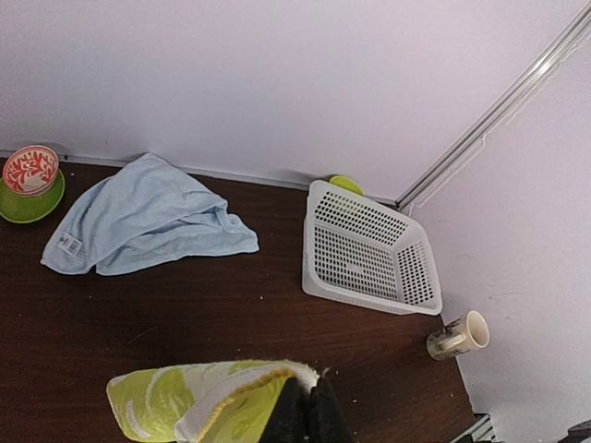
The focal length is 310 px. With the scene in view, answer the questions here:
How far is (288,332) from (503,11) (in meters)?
0.821

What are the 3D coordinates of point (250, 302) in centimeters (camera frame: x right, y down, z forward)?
(-9.8, 13.3, 56.0)

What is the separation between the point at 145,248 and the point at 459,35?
29.85 inches

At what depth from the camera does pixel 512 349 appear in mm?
644

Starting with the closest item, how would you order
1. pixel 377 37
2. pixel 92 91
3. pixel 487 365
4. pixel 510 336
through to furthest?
pixel 92 91, pixel 377 37, pixel 510 336, pixel 487 365

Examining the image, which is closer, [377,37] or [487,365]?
[377,37]

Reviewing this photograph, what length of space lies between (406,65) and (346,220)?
39.1cm

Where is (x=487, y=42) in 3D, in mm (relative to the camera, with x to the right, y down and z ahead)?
(422, -430, 538)

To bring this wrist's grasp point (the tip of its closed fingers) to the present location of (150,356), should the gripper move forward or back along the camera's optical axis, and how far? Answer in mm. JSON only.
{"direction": "forward", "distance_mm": 326}

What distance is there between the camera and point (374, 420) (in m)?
0.527

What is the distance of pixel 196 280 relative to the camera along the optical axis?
531 mm

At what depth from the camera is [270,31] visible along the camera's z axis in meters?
0.462

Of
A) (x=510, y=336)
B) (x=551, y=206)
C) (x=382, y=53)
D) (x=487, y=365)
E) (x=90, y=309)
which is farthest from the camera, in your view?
(x=487, y=365)

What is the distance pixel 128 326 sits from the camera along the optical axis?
1.399 feet

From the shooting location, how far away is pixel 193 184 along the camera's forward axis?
614 millimetres

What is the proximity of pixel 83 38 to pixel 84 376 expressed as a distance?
0.536 m

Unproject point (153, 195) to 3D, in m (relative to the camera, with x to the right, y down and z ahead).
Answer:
(-0.284, -0.067, 0.541)

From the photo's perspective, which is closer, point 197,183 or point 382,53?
point 382,53

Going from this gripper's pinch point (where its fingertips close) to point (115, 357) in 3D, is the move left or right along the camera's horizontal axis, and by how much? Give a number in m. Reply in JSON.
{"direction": "left", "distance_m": 0.288}

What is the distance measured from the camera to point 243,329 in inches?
20.55

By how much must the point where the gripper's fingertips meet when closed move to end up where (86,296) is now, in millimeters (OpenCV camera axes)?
(-354, 55, 320)

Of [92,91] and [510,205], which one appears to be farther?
[510,205]

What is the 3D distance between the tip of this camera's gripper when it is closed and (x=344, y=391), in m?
0.519

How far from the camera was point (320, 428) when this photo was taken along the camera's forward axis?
0.211 ft

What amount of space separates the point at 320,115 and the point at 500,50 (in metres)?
0.479

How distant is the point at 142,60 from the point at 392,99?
53.0cm

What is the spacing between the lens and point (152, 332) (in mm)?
442
